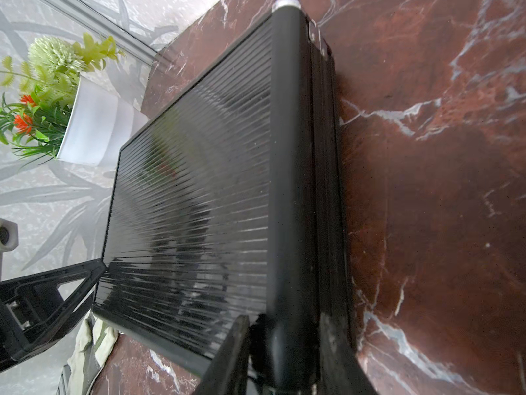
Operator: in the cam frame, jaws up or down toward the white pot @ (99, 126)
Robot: Go up to aim at the white pot @ (99, 126).
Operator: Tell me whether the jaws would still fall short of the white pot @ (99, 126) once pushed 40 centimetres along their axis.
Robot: no
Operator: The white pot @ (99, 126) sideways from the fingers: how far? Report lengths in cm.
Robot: From here, 27.2 centimetres left.
